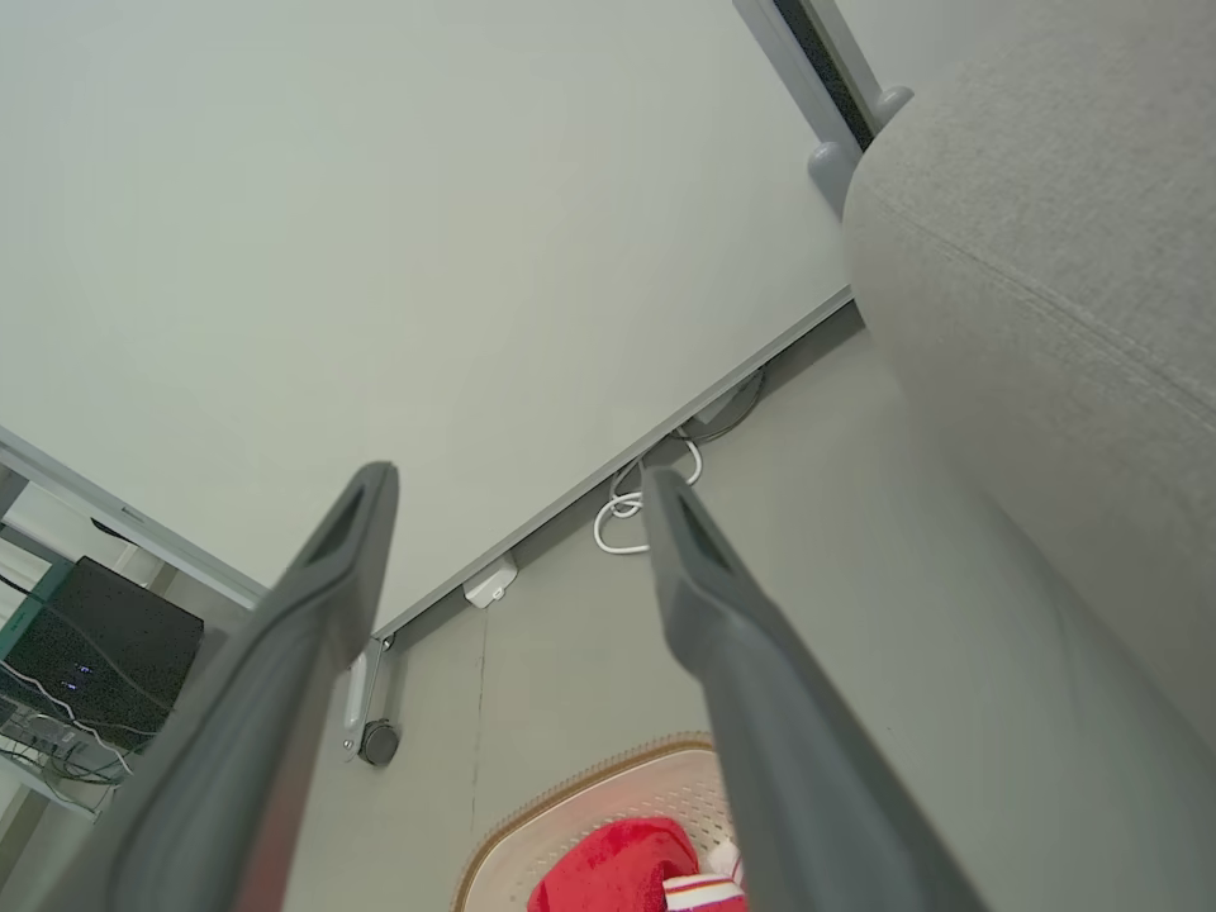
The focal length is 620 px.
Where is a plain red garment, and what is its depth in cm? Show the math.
Pixel: (606, 878)
Opposite edges: (556, 864), (697, 864)
Size in pixels = 697 - 556 = 141 px
Physical size ≈ 10.6 cm
Distance = focal length * physical size / size in pixels = 620 * 10.6 / 141 = 46.6 cm
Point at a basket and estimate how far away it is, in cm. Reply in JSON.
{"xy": [656, 780], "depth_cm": 46.3}
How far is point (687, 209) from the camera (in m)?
0.669
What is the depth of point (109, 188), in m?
0.633
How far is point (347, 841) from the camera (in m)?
0.880
